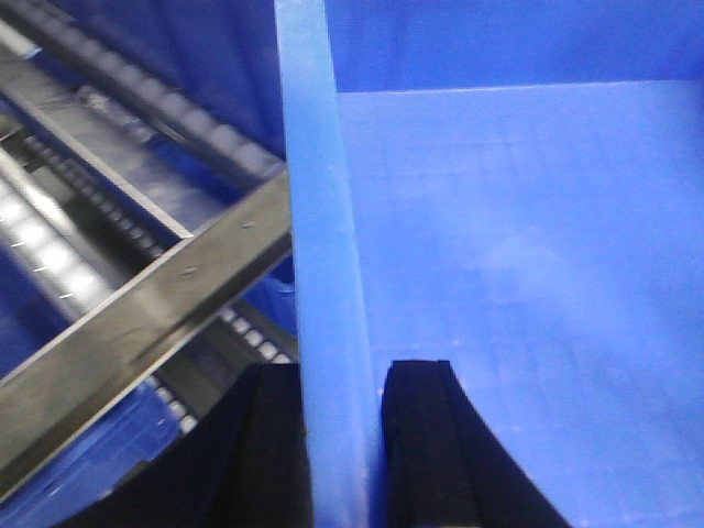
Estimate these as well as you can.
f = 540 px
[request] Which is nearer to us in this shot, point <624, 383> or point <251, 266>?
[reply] point <624, 383>
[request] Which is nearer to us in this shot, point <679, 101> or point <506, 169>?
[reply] point <506, 169>
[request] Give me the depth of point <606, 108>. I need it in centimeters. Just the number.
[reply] 34.8
